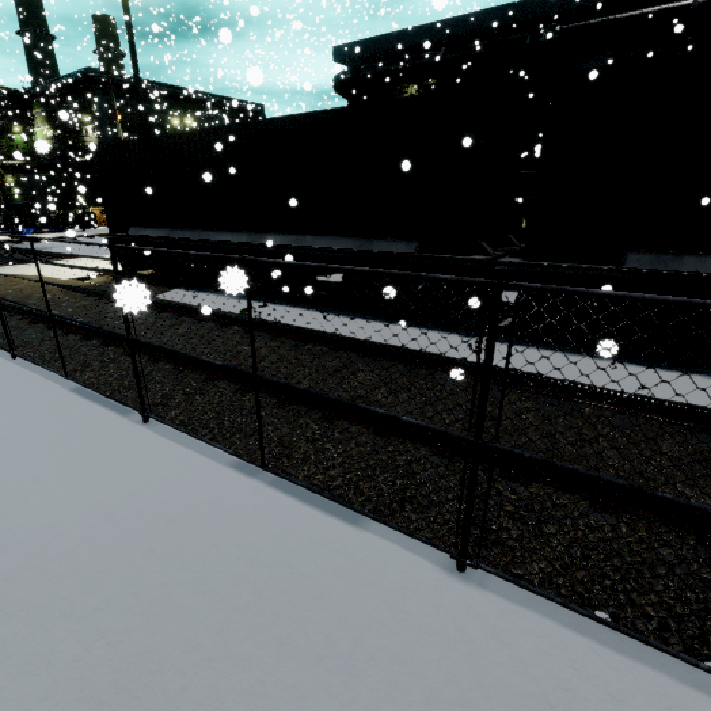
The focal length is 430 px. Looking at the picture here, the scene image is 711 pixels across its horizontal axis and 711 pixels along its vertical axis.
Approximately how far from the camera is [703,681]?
2.51 meters

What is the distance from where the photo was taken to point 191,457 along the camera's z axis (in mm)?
4588

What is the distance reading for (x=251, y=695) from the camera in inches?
97.1

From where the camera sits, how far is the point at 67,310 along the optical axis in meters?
10.4

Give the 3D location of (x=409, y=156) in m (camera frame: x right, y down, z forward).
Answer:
(0.94, -3.58, 8.15)

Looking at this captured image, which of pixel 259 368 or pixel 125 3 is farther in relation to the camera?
pixel 125 3

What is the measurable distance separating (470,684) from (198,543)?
7.24 feet

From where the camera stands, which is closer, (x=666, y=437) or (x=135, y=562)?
(x=135, y=562)

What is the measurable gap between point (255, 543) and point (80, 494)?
192 cm

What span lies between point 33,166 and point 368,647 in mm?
66617

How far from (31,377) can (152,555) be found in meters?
5.08

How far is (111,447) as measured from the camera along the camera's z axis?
4786 millimetres

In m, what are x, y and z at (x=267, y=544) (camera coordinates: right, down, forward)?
(-0.71, 1.53, 3.38)

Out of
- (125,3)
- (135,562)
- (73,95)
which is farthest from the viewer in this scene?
(73,95)

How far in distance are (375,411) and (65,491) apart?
3.17m

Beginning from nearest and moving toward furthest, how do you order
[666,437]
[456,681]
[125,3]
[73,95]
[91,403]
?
1. [456,681]
2. [666,437]
3. [91,403]
4. [125,3]
5. [73,95]

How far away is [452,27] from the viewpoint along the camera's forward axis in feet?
74.1

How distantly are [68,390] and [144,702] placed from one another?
5.07 meters

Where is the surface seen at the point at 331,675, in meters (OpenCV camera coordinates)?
(-0.15, 1.91, 2.48)

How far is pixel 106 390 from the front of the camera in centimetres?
618

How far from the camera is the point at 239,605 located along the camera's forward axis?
9.57ft

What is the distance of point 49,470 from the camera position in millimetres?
4329
